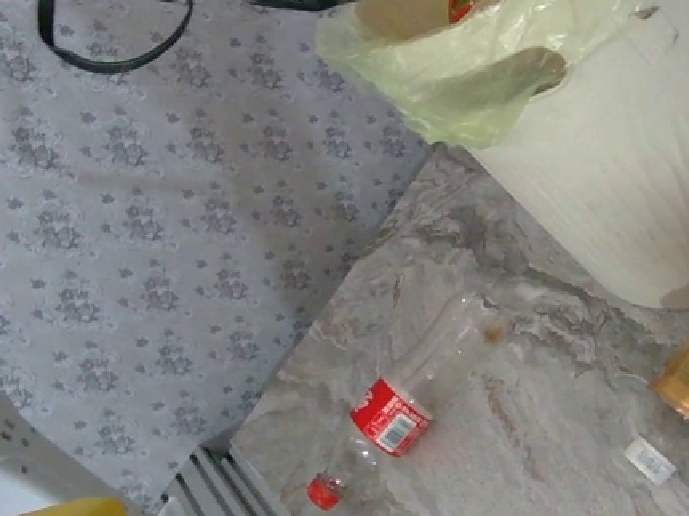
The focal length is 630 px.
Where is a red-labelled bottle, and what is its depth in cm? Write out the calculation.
Pixel: (416, 390)
Edges: (317, 505), (493, 301)
Apparent size = √((493 - 317)² + (505 - 301)²) = 269 px
Physical size ≈ 24.5 cm
Distance = focal length · physical size / apparent size = 630 · 24.5 / 269 = 57.4 cm
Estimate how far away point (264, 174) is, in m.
0.786
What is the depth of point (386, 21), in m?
0.386
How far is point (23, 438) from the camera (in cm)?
38.1
